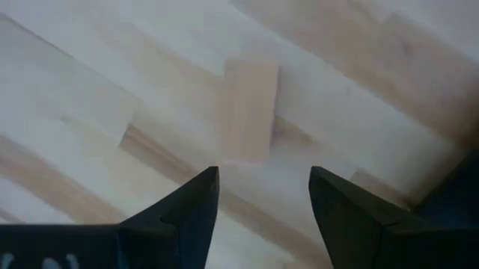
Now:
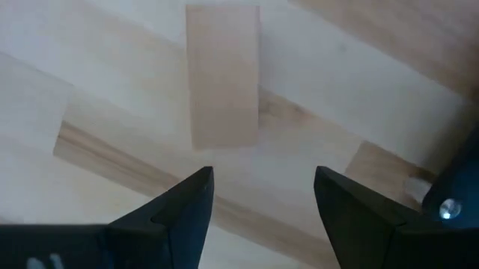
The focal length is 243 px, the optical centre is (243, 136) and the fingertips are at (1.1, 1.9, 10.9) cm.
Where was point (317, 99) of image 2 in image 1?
[323, 131]
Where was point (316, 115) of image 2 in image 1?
[321, 143]
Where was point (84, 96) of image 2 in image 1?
[146, 108]
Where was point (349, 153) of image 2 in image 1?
[346, 176]
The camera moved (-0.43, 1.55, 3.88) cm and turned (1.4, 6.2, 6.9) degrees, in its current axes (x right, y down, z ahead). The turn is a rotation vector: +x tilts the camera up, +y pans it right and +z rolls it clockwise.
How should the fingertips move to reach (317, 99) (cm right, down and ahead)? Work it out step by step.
In image 1: (323, 131)
Lens distortion: small
With the camera's turn undone = (323, 131) rotated by (-1.4, -6.2, -6.9) degrees = (294, 129)
Disparity in y = 129 - 99 = 30 px
Pixels from centre = 129 - 136 = -7 px
Depth = (focal length × move down - pixels from centre × move ahead) / disparity = (243 × 1.55 - (-7) × 3.88) / 30 = (376.65 - (-27.16)) / 30 = 403.81 / 30 = 13.5 cm
Right of the camera = (x - centre x) × depth / focal length = (317 - 243) × 13.5 / 243 = 4.1 cm
Down from the camera = (y - centre y) × depth / focal length = (99 - 136) × 13.5 / 243 = -2.1 cm
Offset = (right, down, depth) - fingertips = (4.1, -2.1, 13.5) - (1.1, 1.9, 10.9) = (3.0, -4.0, 2.6) cm
Between the fingers? no
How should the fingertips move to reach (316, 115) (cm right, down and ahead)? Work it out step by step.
In image 1: (321, 143)
Lens distortion: small
With the camera's turn undone = (321, 143) rotated by (-1.4, -6.2, -6.9) degrees = (294, 141)
Disparity in y = 141 - 115 = 26 px
Pixels from centre = 141 - 136 = 5 px
Depth = (focal length × move down - pixels from centre × move ahead) / disparity = (243 × 1.55 - 5 × 3.88) / 26 = (376.65 - 19.4) / 26 = 357.25 / 26 = 13.7 cm
Right of the camera = (x - centre x) × depth / focal length = (316 - 243) × 13.7 / 243 = 4.1 cm
Down from the camera = (y - centre y) × depth / focal length = (115 - 136) × 13.7 / 243 = -1.2 cm
Offset = (right, down, depth) - fingertips = (4.1, -1.2, 13.7) - (1.1, 1.9, 10.9) = (3.0, -3.1, 2.8) cm
Between the fingers? no
